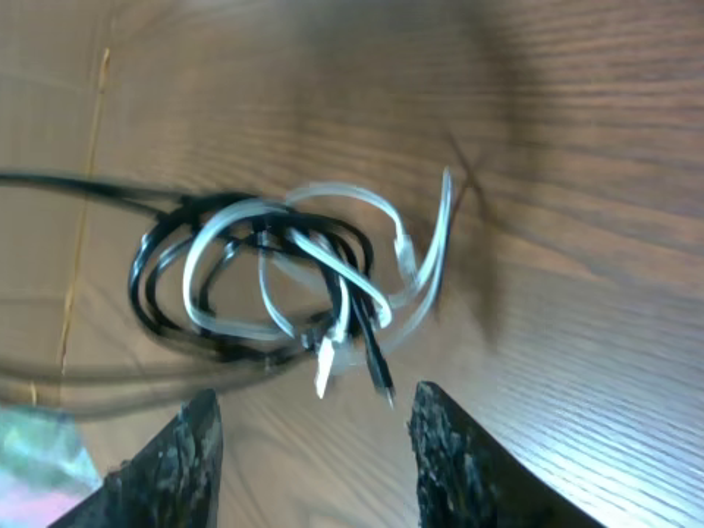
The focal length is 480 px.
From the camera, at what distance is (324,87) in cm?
37.6

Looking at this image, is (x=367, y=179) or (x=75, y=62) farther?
(x=75, y=62)

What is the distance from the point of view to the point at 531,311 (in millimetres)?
249

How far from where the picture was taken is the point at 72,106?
2.583 feet

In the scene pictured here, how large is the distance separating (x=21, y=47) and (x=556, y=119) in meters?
0.842

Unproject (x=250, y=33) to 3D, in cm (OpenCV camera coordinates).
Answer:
(-10.2, -23.1, 46.5)

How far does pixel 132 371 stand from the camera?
0.617m

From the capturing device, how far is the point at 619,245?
22.4 cm

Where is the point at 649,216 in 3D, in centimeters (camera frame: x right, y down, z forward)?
(12.7, -2.1, 21.7)

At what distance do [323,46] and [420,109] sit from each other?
0.126m

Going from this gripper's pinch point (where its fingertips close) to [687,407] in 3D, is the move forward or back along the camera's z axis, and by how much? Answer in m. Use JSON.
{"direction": "forward", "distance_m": 0.109}

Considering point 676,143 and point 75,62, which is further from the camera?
point 75,62

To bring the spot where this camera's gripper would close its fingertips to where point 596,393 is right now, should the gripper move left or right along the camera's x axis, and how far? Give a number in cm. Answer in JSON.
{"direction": "right", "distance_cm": 11.9}

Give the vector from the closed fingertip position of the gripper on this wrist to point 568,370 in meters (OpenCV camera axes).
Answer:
(0.111, 0.016, 0.141)

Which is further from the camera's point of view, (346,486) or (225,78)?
(225,78)

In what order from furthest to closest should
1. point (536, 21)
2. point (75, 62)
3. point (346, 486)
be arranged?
1. point (75, 62)
2. point (346, 486)
3. point (536, 21)

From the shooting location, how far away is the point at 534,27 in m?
0.259

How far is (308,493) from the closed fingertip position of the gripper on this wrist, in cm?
29.5

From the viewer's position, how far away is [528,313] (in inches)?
9.86

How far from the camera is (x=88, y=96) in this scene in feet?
2.632

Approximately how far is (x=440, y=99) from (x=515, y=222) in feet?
0.309

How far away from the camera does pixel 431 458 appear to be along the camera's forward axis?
0.090 meters

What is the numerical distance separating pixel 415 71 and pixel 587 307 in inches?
7.08

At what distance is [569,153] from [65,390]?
931 millimetres

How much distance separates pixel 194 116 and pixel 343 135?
0.266 metres

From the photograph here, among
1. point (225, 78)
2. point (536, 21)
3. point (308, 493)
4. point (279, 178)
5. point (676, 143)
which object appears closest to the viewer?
point (676, 143)

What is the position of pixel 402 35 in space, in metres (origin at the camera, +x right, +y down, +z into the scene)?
(0.033, -0.154, 0.323)
